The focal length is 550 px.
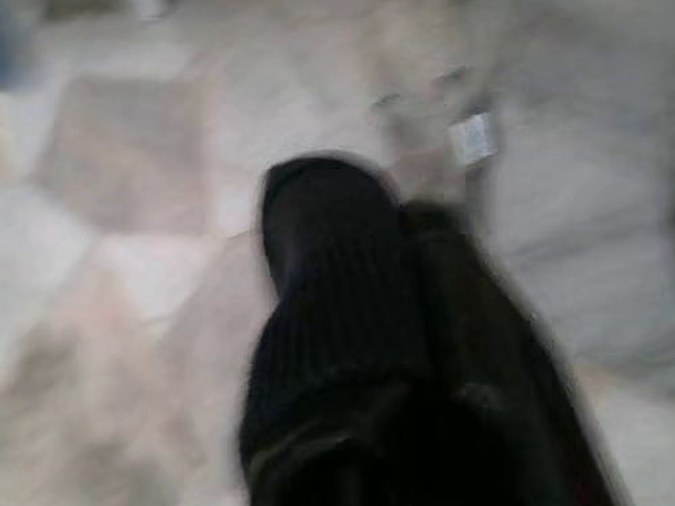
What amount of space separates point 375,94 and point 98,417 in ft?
1.958

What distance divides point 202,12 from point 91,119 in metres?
0.244

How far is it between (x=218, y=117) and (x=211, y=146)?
0.158ft

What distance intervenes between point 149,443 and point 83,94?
545 mm

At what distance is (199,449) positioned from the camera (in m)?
0.693

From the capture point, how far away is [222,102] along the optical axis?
823mm

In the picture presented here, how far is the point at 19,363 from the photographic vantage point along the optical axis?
0.760 meters

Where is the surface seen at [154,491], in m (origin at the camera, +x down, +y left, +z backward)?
(0.303, 0.232, -0.686)

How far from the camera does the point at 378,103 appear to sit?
80.5cm

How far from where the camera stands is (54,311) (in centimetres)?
77.3

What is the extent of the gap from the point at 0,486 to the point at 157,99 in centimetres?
59.1

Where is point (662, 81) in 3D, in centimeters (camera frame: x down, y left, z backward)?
(-24.9, -47.2, -81.4)

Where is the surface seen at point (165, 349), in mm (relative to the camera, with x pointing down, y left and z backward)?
(132, 234, -739)

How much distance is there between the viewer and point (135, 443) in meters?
0.708

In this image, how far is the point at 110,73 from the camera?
85.5 cm

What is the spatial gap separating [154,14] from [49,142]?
264mm

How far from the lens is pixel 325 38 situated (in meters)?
0.834

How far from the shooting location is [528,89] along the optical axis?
0.813m
